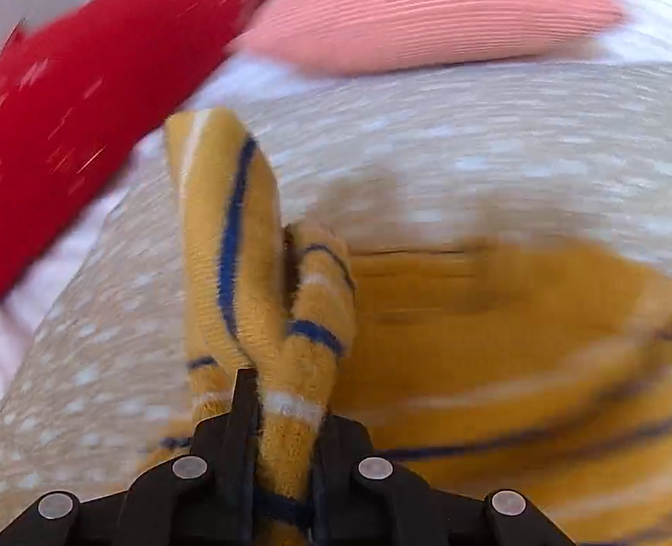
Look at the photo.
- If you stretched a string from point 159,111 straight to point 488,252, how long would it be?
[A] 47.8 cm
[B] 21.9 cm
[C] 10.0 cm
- A
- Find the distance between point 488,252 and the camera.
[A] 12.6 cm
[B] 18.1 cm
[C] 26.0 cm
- C
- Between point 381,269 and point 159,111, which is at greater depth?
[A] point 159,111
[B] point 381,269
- A
